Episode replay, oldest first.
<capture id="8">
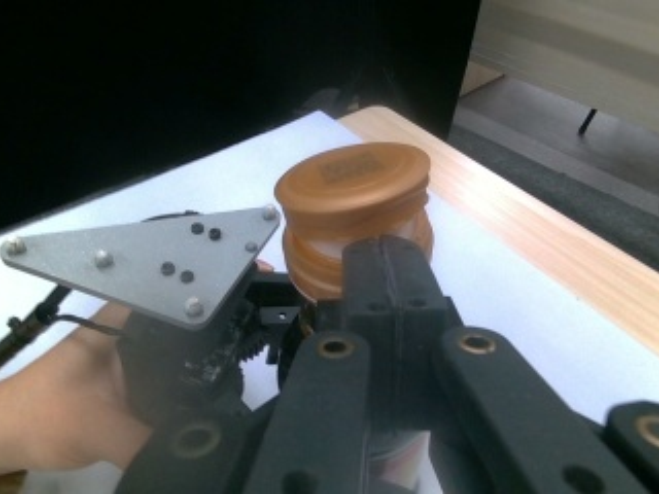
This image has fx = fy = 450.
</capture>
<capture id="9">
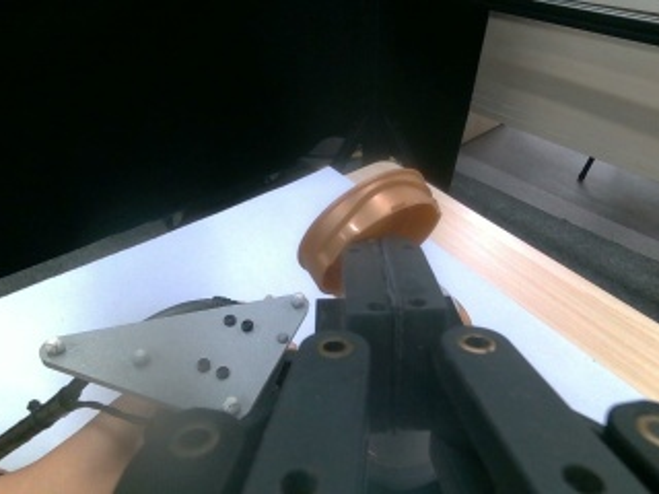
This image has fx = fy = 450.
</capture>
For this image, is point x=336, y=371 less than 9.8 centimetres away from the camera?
Yes
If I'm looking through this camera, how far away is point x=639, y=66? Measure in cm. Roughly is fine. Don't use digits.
One hundred eighteen centimetres
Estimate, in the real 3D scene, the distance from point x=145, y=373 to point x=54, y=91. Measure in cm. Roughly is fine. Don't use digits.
Ninety centimetres
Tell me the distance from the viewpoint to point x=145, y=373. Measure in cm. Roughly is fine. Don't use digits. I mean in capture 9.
Thirteen centimetres
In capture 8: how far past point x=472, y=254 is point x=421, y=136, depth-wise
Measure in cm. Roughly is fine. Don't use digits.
Seventeen centimetres
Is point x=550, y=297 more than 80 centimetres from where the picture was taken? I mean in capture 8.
No
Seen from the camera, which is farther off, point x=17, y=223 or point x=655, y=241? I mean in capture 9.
Point x=655, y=241
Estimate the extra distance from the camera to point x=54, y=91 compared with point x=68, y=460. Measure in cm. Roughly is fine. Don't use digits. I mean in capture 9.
Sixty-five centimetres
